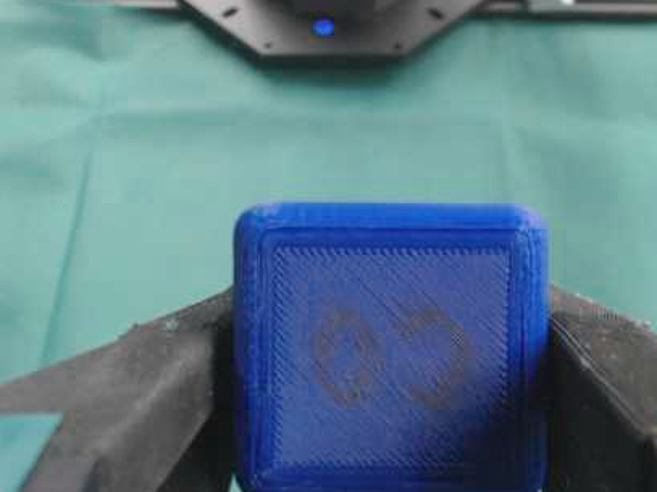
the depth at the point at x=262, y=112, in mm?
606 millimetres
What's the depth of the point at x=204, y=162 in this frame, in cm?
58.3 centimetres
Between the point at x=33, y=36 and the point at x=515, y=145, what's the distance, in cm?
30.2 centimetres
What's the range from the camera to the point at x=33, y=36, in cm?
64.1 centimetres
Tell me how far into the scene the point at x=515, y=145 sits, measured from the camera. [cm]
59.2 centimetres
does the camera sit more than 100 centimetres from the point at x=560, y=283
No
